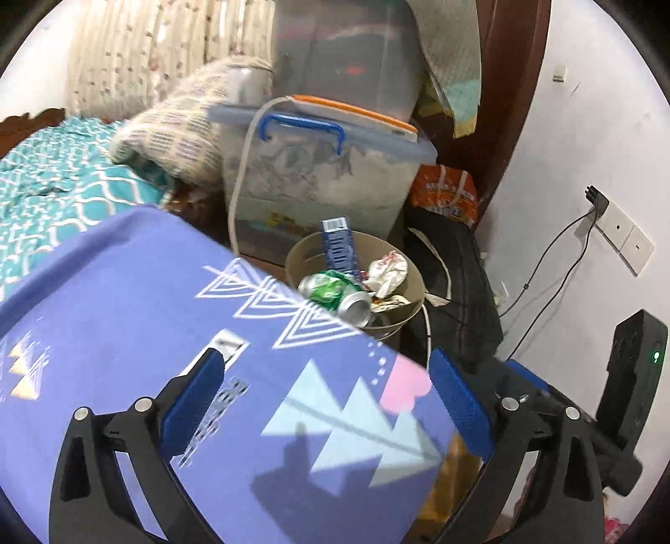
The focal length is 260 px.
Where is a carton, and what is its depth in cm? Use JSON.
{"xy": [339, 247], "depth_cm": 39.6}
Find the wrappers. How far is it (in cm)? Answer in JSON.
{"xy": [387, 272], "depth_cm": 42.0}
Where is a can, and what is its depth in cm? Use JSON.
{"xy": [335, 293], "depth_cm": 35.0}
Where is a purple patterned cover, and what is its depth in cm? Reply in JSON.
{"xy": [125, 334], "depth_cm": 22.6}
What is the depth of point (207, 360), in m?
0.095
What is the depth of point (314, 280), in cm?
37.1
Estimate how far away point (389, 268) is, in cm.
42.1
